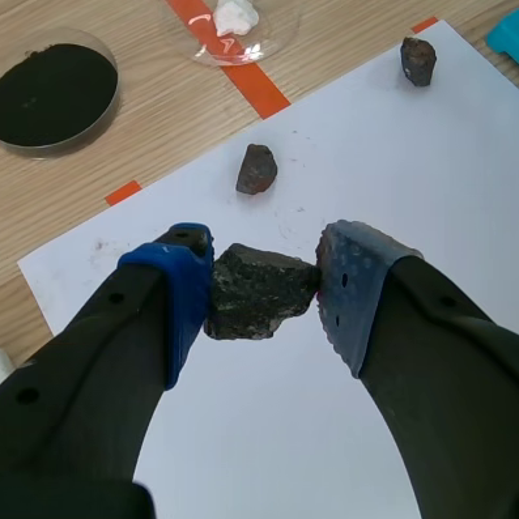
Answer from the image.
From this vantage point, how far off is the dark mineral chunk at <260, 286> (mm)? I'd say 140 mm.
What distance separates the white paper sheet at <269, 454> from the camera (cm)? I'd say 22.9 cm.
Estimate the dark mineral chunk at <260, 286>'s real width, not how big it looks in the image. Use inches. Around 1.1 in, I'd say.
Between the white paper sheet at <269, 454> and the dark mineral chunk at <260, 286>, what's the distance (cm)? The distance is about 12.2 cm.
